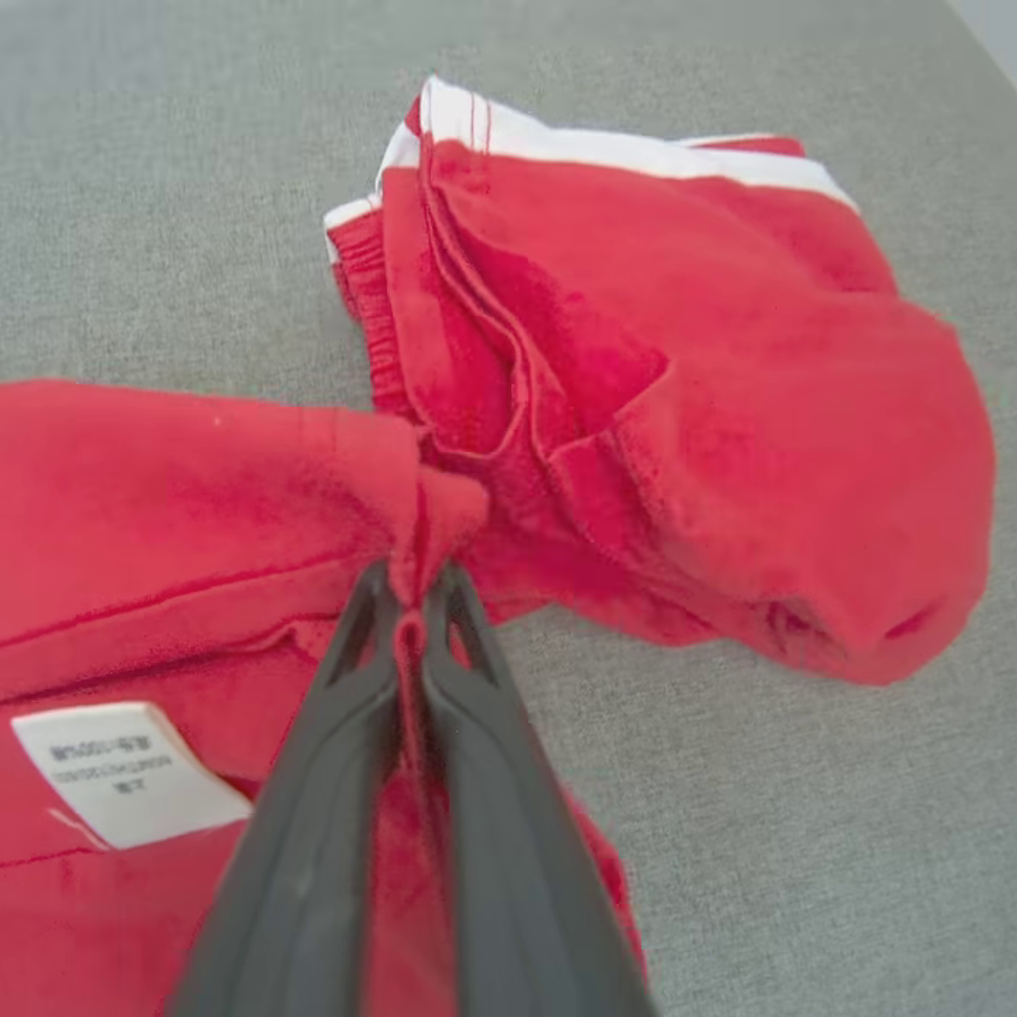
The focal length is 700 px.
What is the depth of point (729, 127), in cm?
24.6
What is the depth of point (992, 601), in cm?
18.4
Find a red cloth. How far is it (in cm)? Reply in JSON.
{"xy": [654, 355], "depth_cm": 13.8}
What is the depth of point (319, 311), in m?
0.210
